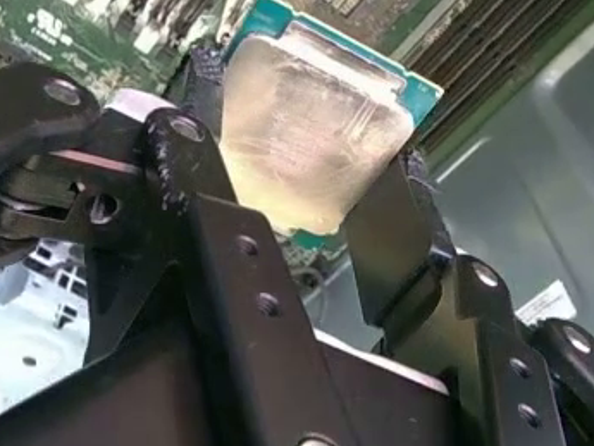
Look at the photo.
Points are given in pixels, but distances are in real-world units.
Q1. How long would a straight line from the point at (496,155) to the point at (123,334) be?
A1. 23.8 centimetres.

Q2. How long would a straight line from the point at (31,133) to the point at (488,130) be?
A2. 25.7 centimetres.

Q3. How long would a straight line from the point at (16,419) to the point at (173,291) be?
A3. 3.3 centimetres.

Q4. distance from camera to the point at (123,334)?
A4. 9.6 centimetres.

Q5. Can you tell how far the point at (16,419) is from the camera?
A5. 6.1 centimetres.

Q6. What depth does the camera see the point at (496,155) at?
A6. 30.2 centimetres.

